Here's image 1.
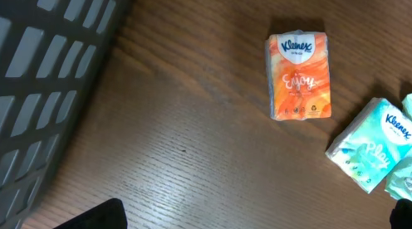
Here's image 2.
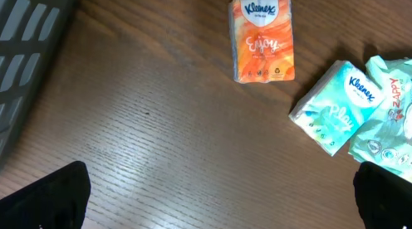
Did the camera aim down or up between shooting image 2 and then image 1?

up

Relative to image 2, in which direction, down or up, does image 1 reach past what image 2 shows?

up

